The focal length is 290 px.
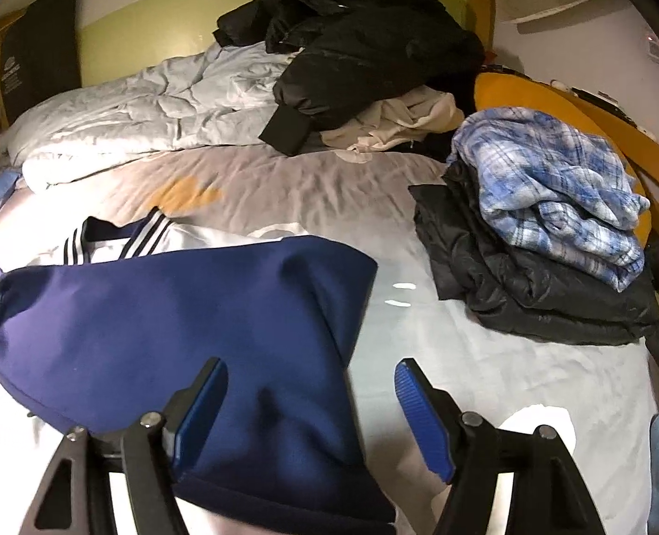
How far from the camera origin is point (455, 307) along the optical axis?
0.735 feet

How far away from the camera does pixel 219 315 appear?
0.635 feet

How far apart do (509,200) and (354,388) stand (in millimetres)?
167

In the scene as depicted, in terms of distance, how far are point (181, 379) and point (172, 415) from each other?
0.347ft

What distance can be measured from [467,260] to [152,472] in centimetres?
21.9

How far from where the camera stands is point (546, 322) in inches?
7.14

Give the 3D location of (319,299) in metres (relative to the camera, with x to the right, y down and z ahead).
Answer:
(-0.007, 0.023, 0.200)

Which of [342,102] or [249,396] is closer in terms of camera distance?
[249,396]

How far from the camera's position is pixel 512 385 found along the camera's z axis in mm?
165

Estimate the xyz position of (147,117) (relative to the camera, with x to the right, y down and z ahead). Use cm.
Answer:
(-50.5, -44.0, 60.7)

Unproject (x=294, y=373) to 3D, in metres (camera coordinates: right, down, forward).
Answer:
(-0.020, 0.062, 0.158)

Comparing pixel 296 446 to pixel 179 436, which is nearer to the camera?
pixel 179 436

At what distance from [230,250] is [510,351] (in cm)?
25.0

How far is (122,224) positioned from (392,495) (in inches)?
17.52

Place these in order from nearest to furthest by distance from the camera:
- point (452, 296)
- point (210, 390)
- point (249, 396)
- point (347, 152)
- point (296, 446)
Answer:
1. point (210, 390)
2. point (296, 446)
3. point (249, 396)
4. point (452, 296)
5. point (347, 152)

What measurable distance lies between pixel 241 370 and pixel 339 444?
7.4cm

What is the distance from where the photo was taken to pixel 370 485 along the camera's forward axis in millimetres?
112

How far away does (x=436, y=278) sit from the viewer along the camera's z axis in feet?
0.77

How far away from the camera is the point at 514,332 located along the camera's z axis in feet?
0.66

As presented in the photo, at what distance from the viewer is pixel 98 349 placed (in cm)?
16.7

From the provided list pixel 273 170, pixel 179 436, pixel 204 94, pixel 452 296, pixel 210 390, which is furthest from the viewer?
pixel 204 94

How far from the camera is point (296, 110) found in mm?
465

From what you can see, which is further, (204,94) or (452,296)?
(204,94)
